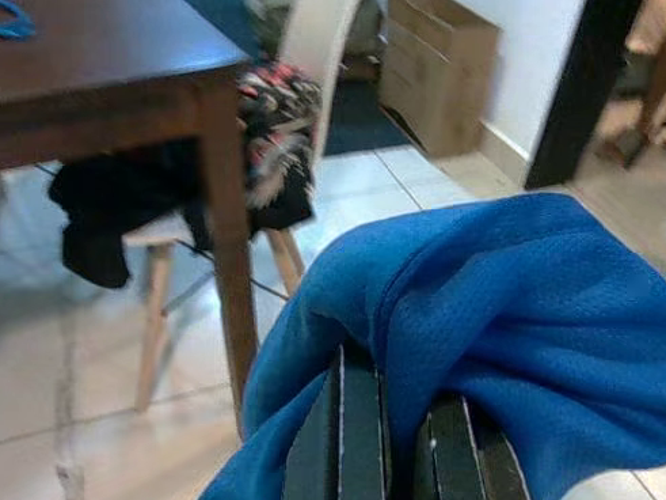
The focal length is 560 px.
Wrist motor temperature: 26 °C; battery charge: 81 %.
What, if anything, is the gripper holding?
The gripper is holding a piece of blue fabric.

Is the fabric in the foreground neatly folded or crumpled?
Loosely crumpled

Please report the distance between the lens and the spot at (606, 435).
3.5 inches

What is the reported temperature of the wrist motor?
The wrist motor temperature is 26 °C.

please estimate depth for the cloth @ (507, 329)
3.5 inches

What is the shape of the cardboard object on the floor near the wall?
Box-shaped

